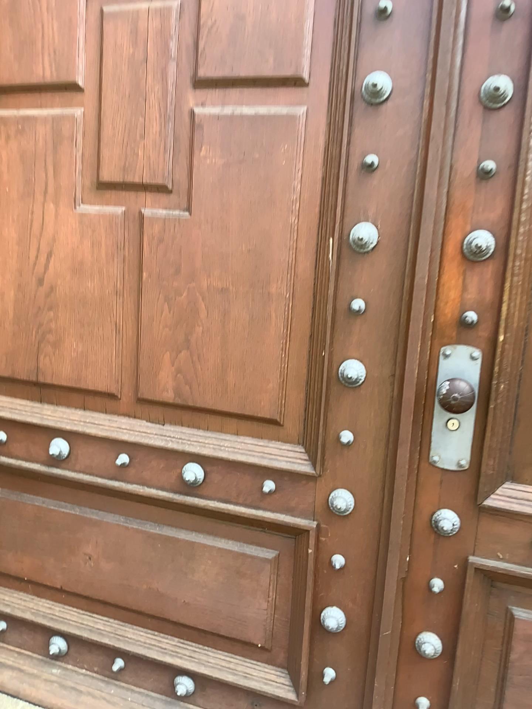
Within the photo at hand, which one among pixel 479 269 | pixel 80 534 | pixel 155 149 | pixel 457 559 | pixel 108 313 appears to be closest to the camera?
pixel 479 269

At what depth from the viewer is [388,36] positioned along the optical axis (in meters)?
1.24

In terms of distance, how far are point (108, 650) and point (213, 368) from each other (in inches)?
34.7

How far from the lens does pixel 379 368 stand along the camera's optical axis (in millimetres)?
1330

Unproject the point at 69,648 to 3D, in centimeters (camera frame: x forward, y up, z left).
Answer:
(170, -87, 56)

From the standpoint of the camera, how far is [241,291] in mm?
1423

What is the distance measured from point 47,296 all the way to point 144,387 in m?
0.37

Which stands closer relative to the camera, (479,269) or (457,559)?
(479,269)

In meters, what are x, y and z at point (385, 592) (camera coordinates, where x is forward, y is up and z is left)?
(1.38, -0.57, -0.28)

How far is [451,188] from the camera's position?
4.10 feet

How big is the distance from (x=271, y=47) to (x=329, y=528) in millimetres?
1121

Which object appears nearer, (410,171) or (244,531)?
(410,171)

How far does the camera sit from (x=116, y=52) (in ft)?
4.78

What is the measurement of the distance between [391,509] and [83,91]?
1.28 meters

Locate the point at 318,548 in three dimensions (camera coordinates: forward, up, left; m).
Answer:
(1.42, -0.49, -0.13)

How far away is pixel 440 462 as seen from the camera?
132cm

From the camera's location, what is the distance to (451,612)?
1345 millimetres

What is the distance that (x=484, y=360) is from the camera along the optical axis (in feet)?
4.12

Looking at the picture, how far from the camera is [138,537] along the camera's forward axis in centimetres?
160

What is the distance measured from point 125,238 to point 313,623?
3.51 feet

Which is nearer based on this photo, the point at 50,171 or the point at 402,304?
the point at 402,304

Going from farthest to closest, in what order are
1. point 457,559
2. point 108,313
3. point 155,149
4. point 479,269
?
point 108,313, point 155,149, point 457,559, point 479,269

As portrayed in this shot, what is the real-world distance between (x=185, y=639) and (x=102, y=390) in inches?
27.8
